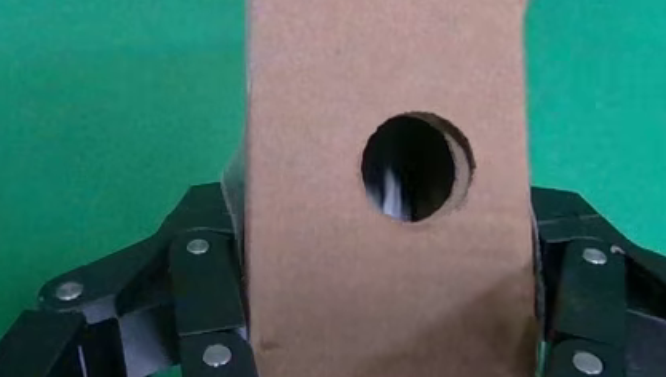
**Is the distance from the camera to pixel column 21, row 173 smaller than the distance from the camera to pixel column 513, row 195?
A. No
B. Yes**
A

**Tell me the distance from the viewpoint to pixel column 452, row 234.
A. 4.7 inches
B. 6.8 inches**
A

**Is pixel column 634, row 222 or pixel column 200, row 353 the nearer one?
A. pixel column 634, row 222
B. pixel column 200, row 353**
B

